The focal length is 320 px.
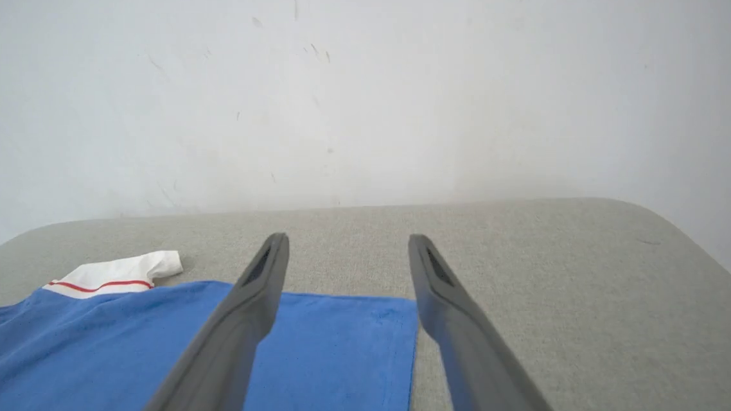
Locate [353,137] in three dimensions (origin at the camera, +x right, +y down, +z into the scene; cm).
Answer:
(-2.1, -11.9, 56.0)

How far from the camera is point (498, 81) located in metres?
0.490

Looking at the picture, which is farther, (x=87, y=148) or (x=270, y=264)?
(x=87, y=148)

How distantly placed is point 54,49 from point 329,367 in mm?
741

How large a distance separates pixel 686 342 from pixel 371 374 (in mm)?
240

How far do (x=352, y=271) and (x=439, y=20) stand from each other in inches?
14.96

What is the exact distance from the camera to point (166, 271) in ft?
1.161

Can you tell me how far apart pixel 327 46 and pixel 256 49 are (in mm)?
119

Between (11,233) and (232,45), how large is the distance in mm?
876

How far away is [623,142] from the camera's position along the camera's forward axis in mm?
514

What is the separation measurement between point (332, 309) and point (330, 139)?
351mm

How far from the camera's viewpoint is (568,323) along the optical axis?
26.1 cm

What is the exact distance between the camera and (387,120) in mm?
538

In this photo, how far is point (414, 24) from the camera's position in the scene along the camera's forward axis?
18.29 inches

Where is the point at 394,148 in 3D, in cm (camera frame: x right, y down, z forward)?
(5.0, -10.0, 56.1)

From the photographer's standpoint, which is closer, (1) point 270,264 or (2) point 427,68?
(1) point 270,264

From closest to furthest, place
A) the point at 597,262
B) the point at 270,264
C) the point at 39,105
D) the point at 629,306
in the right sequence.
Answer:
the point at 270,264 < the point at 629,306 < the point at 597,262 < the point at 39,105

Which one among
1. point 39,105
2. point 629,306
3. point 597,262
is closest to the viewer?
point 629,306

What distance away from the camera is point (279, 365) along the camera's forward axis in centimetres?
24.8

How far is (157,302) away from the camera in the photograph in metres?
0.306

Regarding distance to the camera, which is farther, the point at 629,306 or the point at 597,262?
the point at 597,262

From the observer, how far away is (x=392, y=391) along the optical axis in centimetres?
22.3

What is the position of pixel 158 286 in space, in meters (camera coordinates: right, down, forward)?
(-0.232, 0.091, 0.344)
